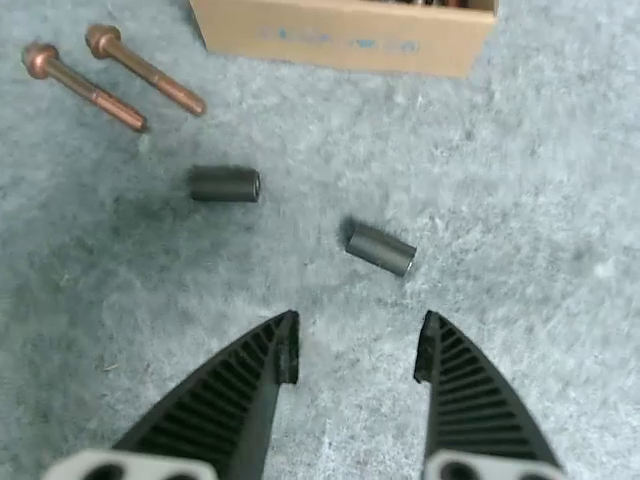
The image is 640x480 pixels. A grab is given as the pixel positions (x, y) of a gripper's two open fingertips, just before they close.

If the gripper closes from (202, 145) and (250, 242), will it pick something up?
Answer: No

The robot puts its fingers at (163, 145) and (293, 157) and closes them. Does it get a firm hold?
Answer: No

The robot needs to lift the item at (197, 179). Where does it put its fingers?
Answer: [[159, 185], [292, 191]]

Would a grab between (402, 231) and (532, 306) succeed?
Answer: No

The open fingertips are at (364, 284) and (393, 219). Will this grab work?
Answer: Yes

